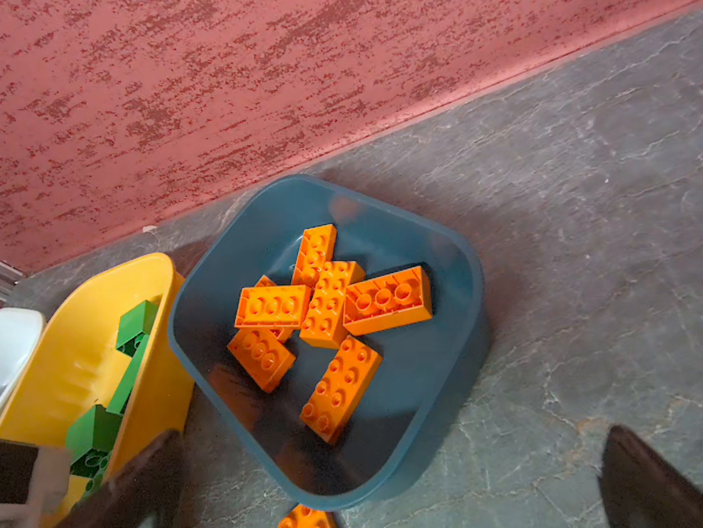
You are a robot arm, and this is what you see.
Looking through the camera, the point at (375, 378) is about twelve inches away.
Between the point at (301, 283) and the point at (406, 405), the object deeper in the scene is the point at (301, 283).
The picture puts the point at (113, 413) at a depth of fifteen inches.
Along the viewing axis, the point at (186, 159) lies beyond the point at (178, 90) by three inches.
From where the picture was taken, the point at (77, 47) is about sixteen inches away.
